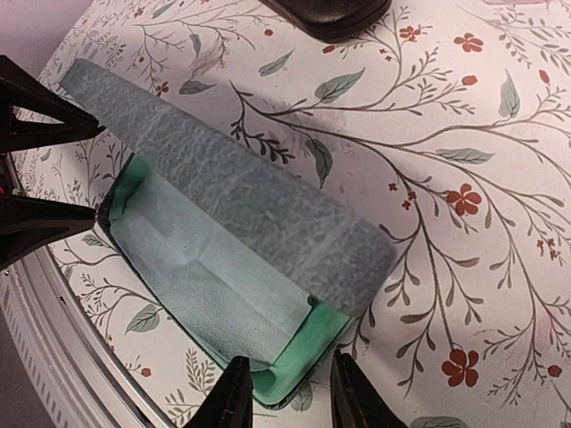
The camera sees pixel (184, 405) at a depth of 6 in.
The distance between the lens and pixel (372, 308) is 5 in.
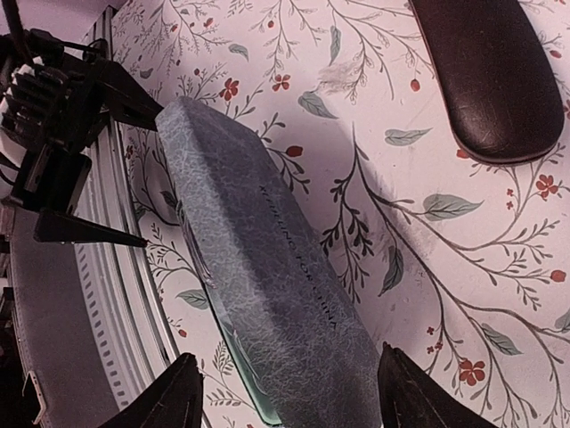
The camera sees pixel (451, 327) at a depth of 5 in.
The distance between the lens and pixel (115, 98) is 7 in.
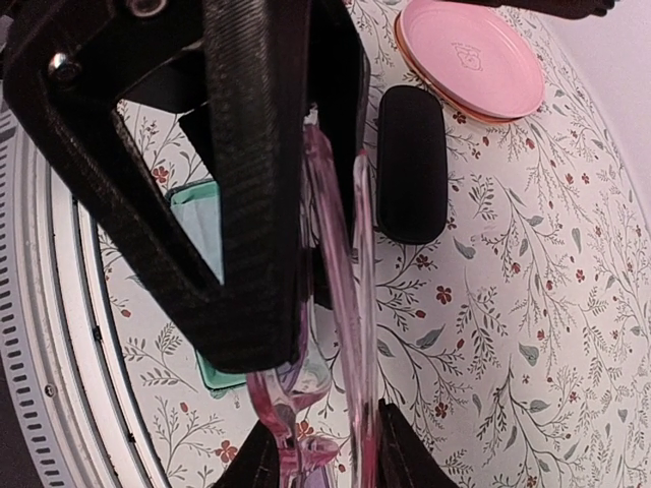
The camera sees pixel (471, 144) at a depth of 14 in.
The distance between the lens and pixel (395, 117) is 12 in.
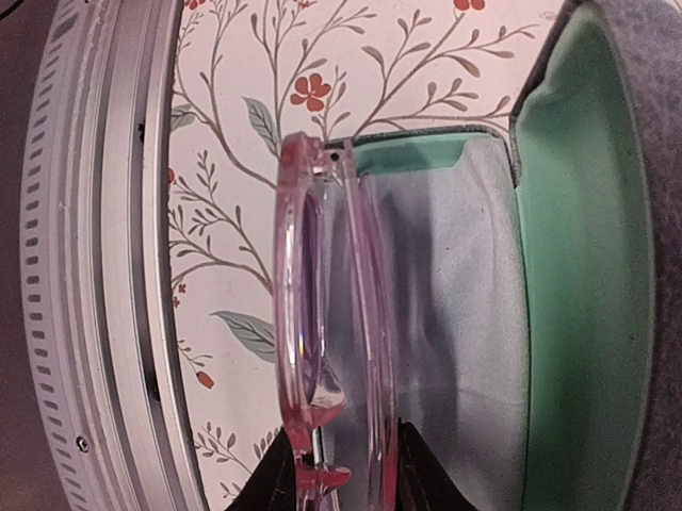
The camera sees pixel (496, 407) at a depth of 4 in.
The distance between the lens and pixel (378, 349) is 4 in.
